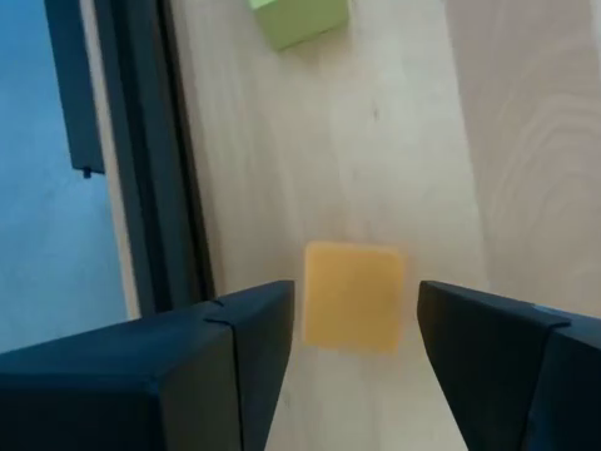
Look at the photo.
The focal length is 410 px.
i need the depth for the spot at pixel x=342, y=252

12.8 cm

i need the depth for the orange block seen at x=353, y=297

12.6 cm

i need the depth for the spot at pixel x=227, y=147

16.6 cm

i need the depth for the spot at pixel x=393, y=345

12.3 cm

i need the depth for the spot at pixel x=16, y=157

117.9 cm

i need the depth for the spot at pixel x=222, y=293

16.5 cm

